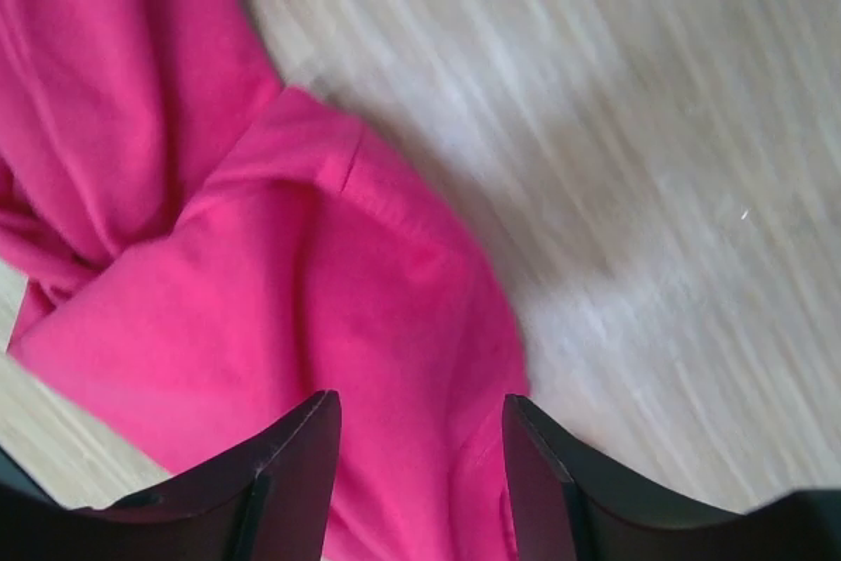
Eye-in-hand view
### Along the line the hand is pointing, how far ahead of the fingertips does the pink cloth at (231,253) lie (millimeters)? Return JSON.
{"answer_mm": 46}

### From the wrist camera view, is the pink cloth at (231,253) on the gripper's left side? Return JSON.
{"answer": true}

